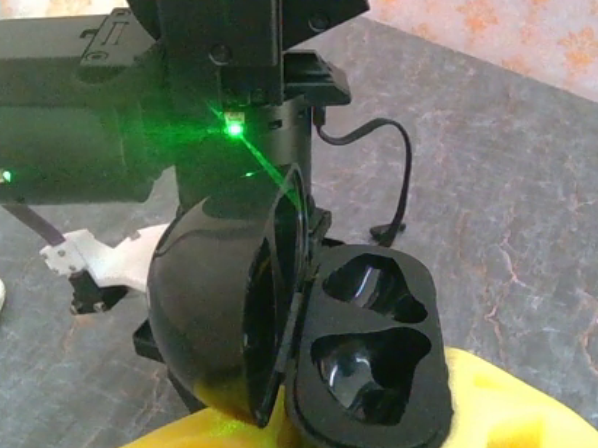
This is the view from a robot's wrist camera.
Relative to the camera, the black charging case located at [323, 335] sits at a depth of 77 mm.
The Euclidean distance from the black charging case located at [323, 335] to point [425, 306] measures 18 mm.
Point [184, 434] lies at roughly 73 mm from the camera.
